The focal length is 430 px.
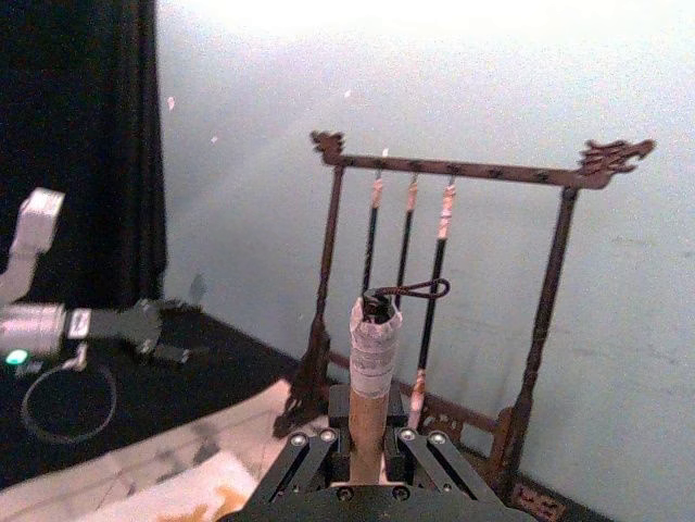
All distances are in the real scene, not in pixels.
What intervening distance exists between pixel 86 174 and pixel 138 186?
0.110 metres

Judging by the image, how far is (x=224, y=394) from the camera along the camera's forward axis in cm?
61.6

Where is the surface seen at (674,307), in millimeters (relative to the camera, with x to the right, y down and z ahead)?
(312, 43, 401)

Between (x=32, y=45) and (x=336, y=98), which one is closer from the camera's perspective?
(x=336, y=98)

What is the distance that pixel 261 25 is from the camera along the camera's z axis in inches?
29.78

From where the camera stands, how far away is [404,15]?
0.566 meters

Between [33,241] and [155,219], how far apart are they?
0.700m

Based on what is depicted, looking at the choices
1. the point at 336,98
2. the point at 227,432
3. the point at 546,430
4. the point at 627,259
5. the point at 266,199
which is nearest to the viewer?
the point at 627,259

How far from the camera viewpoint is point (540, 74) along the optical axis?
462mm

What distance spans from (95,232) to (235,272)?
390 millimetres

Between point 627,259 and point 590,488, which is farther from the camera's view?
point 590,488

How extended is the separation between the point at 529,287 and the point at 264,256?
0.481 metres

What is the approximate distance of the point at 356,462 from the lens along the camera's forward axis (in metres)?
0.145

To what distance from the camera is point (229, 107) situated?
0.835 metres

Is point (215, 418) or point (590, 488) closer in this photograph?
point (590, 488)

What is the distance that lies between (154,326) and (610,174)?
47.5 centimetres

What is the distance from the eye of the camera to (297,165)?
0.727 m

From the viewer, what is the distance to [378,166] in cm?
46.1

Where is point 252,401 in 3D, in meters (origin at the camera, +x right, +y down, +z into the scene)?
(-0.130, 0.197, 0.599)

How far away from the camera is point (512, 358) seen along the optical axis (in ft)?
1.664

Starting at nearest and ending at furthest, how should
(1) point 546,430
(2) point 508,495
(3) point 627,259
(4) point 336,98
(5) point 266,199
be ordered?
(2) point 508,495 < (3) point 627,259 < (1) point 546,430 < (4) point 336,98 < (5) point 266,199

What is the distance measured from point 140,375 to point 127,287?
0.431 m

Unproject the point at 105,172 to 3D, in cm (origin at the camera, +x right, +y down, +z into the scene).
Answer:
(-55.6, -20.7, 98.7)
